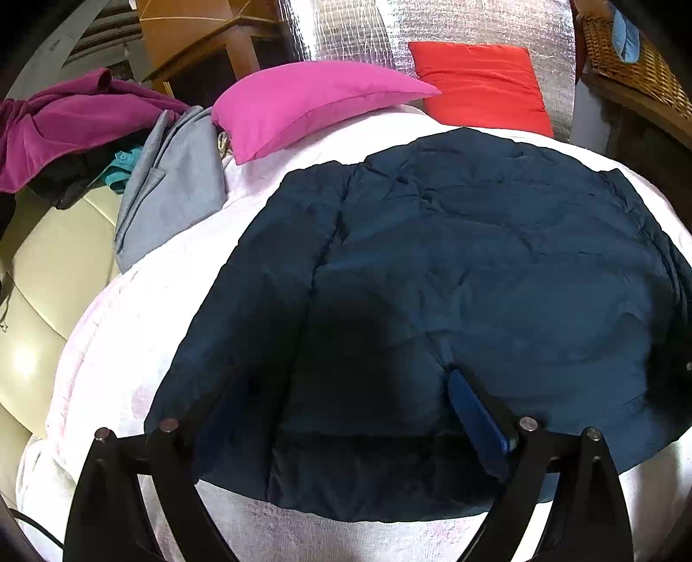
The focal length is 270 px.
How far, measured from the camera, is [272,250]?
0.593ft

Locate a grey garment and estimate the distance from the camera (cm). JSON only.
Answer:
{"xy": [169, 195], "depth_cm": 40.4}

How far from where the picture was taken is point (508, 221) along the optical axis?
0.472ft

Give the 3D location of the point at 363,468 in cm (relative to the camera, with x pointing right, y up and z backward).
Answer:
(0.8, -7.3, -9.4)

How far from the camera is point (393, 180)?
21.2 centimetres

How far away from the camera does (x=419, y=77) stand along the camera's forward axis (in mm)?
575

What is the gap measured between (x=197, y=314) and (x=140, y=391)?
0.464 feet

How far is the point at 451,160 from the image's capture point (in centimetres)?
18.9

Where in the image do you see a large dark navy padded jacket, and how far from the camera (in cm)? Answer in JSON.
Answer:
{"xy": [476, 260], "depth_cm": 13.3}

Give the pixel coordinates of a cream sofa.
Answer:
(52, 268)

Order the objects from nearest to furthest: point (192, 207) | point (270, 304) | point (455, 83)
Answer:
point (270, 304)
point (192, 207)
point (455, 83)

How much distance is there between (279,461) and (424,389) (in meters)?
0.073

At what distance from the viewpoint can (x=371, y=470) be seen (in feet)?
0.304

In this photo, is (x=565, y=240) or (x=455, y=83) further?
(x=455, y=83)

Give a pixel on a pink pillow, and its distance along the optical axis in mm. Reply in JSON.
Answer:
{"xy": [303, 104], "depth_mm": 332}

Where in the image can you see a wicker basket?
(651, 72)

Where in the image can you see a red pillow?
(480, 82)

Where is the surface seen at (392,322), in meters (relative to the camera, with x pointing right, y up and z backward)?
(0.022, -0.013, -0.125)

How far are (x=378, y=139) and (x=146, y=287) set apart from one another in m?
0.458

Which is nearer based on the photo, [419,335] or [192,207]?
[419,335]

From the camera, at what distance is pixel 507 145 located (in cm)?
18.4

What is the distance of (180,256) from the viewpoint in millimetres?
344

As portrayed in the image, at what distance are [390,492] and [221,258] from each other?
297 mm
